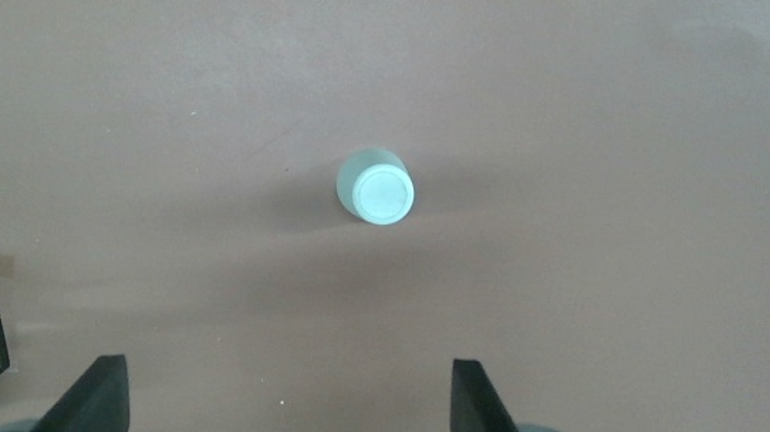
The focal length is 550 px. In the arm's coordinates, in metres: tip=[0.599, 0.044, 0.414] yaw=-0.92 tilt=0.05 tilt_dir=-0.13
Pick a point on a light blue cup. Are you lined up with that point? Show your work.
Light blue cup: at (377, 192)
Spot straight below the gripper: (302, 199)
Offset right in the image ≈ 0.068 m
Offset up in the image ≈ 0.015 m
Image right, in the arm's axes = (cos(yaw), sin(yaw)) = (cos(-0.92), sin(-0.92)) = (0.606, -0.796)
Image up, in the arm's axes = (-sin(yaw), cos(yaw)) = (0.796, 0.606)
Move = offset right × image right + offset up × image up = 0.068 × (0.606, -0.796) + 0.015 × (0.796, 0.606) = (0.053, -0.045) m
Target = tip + move = (0.599, 0.044) + (0.053, -0.045) = (0.652, -0.001) m
Distance to move = √(0.053² + (-0.045)²) = 0.070 m
Lined up (within 0.02 m)? 0.070 ≥ 0.02, so no
